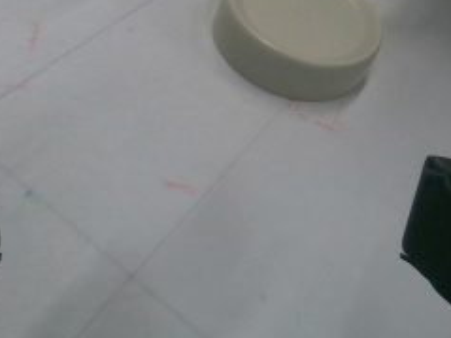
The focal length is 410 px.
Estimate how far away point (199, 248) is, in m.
0.152
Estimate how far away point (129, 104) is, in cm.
17.9
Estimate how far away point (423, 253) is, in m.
0.080
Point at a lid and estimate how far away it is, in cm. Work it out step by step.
Location: (297, 34)
Edges: (214, 40), (380, 40)
Span in the image = 380 - 214 = 166 px
Real span: about 8.2 cm
Depth = focal length * real span / span in the image = 410 * 8.2 / 166 = 20.3 cm
